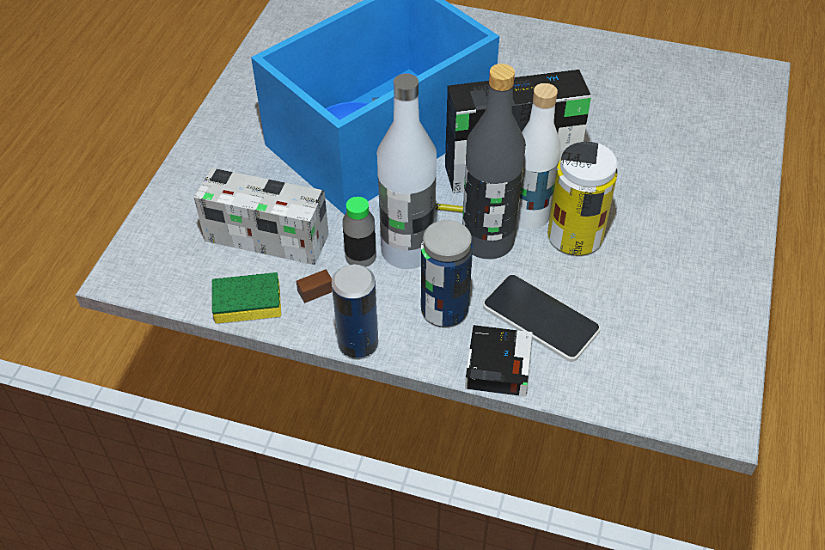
<question>Could you estimate how far the jar @ (582, 198) is from the camera in feet?</question>
<answer>4.2</answer>
<question>What's the z-distance of the can @ (355, 310) from the camera in feet?</question>
<answer>3.9</answer>
<question>Depth of the box @ (262, 216) from the viewer in feet?</question>
<answer>4.3</answer>
<question>The bottle @ (494, 171) is how far from the camera in feet?</question>
<answer>4.1</answer>
